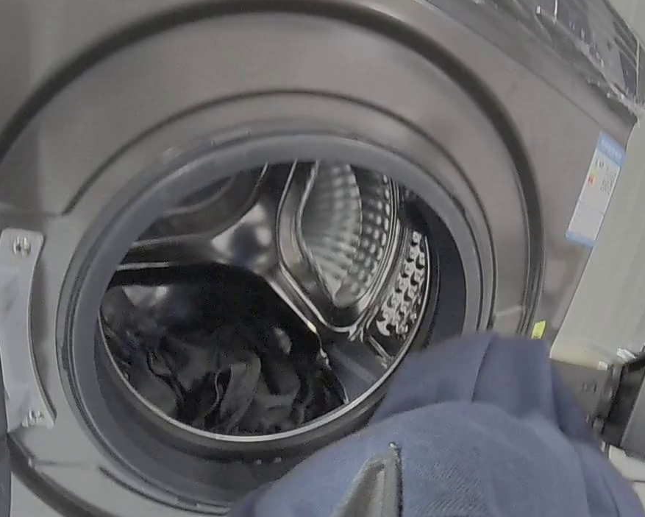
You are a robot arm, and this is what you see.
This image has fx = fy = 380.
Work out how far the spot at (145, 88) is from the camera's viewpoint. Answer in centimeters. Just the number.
18.0

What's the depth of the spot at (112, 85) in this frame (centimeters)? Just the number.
17.3

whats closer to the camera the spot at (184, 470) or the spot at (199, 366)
spot at (184, 470)

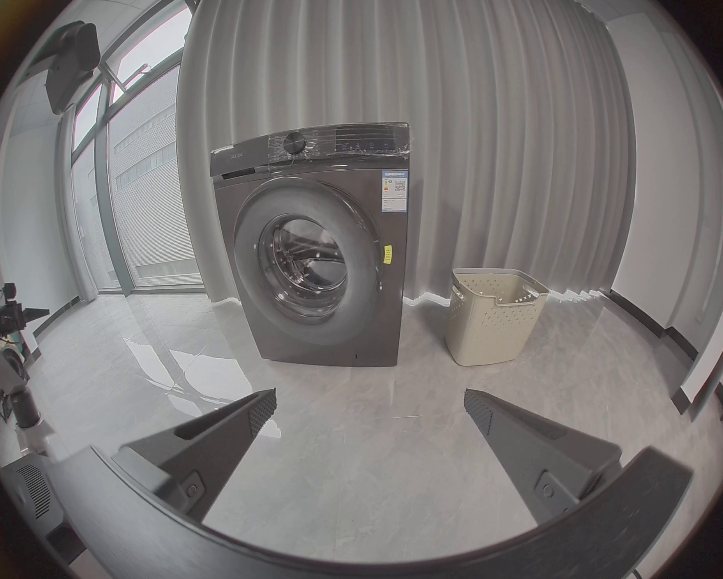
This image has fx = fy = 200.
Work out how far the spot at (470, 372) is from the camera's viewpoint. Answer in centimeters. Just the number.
73.2

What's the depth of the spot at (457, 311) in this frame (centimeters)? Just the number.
75.4

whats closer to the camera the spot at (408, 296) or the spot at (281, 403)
spot at (281, 403)

